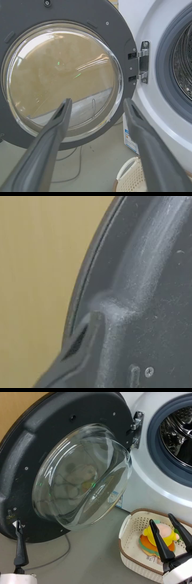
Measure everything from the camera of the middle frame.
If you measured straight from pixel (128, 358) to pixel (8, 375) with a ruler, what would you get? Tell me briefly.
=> About 67.3 centimeters apart.
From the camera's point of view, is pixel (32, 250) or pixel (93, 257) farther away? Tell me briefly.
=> Farther: pixel (32, 250)
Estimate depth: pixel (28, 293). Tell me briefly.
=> About 77.0 centimeters from the camera.
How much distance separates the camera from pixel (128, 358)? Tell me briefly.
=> The camera is 17.9 centimeters from pixel (128, 358).
